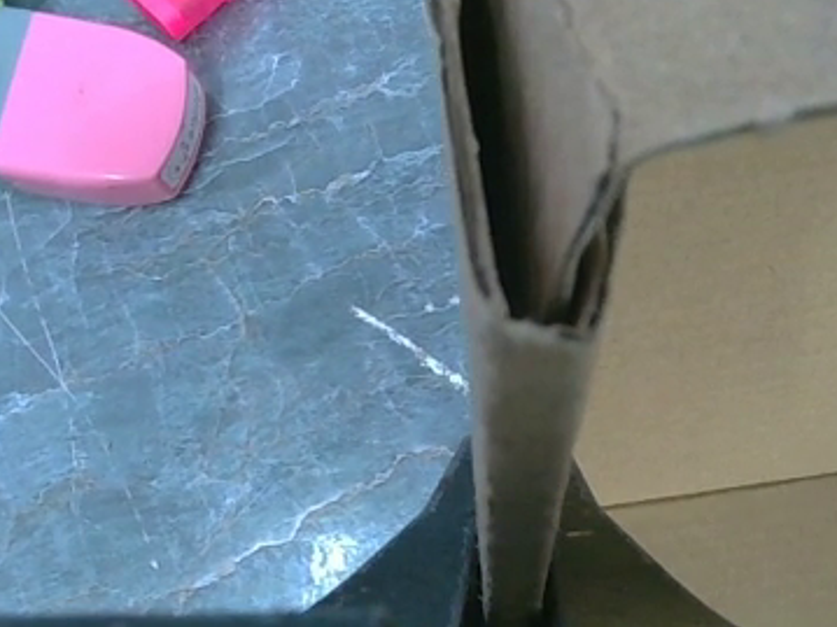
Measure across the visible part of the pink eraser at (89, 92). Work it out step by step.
True size: about 4.4 cm
Opposite edges: (63, 197), (106, 25)
Size in the image = sqrt((106 - 63)^2 + (197 - 25)^2) = 177 px
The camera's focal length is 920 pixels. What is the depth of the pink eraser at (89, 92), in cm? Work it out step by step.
Distance from the camera = focal length * true size / size in the image = 920 * 4.4 / 177 = 22.9 cm
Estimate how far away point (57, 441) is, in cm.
22.8
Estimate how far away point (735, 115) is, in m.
0.053
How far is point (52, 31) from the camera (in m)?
0.223
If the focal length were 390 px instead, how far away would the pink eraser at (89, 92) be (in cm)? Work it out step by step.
Distance from the camera = focal length * true size / size in the image = 390 * 4.4 / 177 = 9.7 cm
